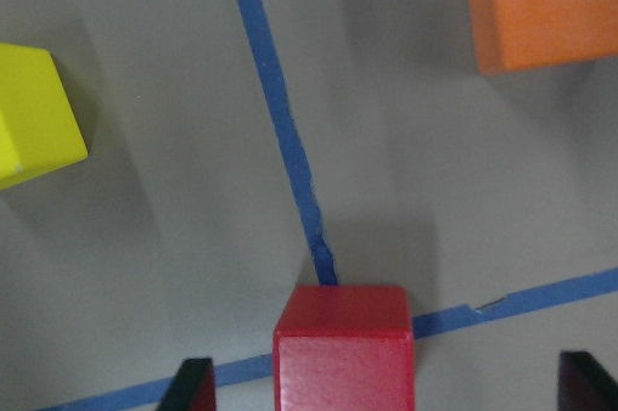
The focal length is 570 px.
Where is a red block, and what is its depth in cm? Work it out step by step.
Position in the image: (342, 338)
Opposite edges: (274, 370), (414, 370)
Span in pixels = 414 − 274 = 140 px
True span ≈ 4.9 cm
Depth = focal length × true span ÷ span in pixels = 570 × 4.9 ÷ 140 = 19.9 cm
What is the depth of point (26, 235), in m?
0.25
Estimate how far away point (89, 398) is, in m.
0.26
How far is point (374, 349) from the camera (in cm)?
19.7
